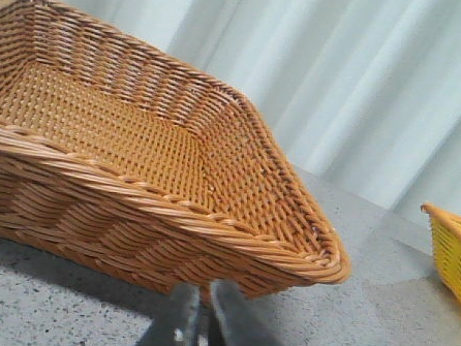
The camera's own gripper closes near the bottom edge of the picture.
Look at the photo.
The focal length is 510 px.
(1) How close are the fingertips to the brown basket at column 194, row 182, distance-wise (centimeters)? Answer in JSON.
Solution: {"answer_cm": 28.4}
